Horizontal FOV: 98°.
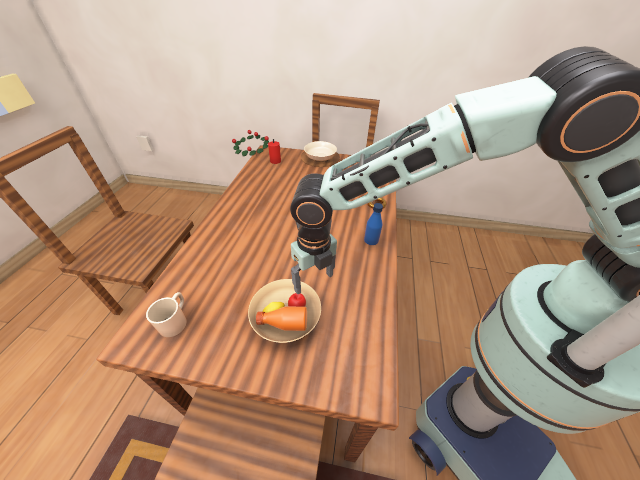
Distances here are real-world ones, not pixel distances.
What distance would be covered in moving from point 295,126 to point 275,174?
759 millimetres

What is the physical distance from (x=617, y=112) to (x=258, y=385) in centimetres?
80.2

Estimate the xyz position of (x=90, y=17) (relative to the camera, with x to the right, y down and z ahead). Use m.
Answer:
(-1.460, -1.416, 1.773)

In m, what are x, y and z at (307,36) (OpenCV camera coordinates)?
(-0.073, -1.187, 1.626)

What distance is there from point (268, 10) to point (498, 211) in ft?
6.832

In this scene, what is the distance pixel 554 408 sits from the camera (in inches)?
25.00

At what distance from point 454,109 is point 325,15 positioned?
1.609 metres

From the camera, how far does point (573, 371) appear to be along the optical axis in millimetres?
547

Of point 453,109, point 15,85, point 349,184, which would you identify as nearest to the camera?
point 453,109

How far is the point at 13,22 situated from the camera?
170.1 cm

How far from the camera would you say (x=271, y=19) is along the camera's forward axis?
1.602m

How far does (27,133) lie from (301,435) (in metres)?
2.501

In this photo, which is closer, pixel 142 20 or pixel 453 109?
pixel 453 109

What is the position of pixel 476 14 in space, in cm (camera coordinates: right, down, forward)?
(80.1, -115.4, 142.6)

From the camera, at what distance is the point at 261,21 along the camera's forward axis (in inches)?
63.70

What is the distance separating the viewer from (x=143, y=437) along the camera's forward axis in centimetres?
122.3

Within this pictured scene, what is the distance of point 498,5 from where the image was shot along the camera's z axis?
1.389m

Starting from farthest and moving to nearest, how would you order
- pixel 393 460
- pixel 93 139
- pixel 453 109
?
1. pixel 93 139
2. pixel 393 460
3. pixel 453 109

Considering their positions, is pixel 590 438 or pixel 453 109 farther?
pixel 590 438

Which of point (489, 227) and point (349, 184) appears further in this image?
point (489, 227)

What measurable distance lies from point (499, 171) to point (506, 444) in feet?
5.387

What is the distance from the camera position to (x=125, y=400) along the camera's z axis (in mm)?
1341

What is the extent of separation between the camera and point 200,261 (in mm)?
995
